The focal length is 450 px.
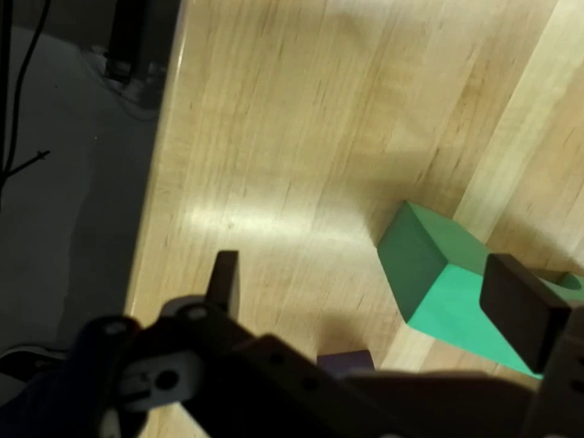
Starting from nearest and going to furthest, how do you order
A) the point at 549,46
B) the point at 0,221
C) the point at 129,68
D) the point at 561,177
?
the point at 549,46 → the point at 561,177 → the point at 129,68 → the point at 0,221

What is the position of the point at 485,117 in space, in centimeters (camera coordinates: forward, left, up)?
(24.3, -10.4, 5.5)

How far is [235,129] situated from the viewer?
9.56 inches

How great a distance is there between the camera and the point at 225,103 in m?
0.24

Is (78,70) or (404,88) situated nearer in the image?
(404,88)

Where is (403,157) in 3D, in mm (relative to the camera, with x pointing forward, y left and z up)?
(251, -62, 34)

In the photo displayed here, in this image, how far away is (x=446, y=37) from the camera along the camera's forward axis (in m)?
0.23

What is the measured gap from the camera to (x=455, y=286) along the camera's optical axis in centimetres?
19.6

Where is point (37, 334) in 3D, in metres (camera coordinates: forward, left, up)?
(1.407, 0.814, -0.371)

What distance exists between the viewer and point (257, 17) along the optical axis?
8.69 inches

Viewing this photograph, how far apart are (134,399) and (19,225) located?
136.6 centimetres

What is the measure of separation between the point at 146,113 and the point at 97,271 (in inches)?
20.06

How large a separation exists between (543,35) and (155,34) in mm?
1019

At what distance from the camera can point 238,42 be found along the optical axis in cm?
22.5

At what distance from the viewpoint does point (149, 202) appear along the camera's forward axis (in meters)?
0.26

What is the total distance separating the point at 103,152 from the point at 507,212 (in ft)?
3.69

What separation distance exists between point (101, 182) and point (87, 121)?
165mm

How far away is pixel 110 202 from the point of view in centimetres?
123.7

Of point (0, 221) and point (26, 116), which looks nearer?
point (26, 116)

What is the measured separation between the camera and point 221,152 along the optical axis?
0.813 feet

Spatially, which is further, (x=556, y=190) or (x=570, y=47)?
(x=556, y=190)

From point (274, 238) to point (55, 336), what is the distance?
141.6 cm

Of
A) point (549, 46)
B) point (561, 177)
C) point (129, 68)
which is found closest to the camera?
point (549, 46)
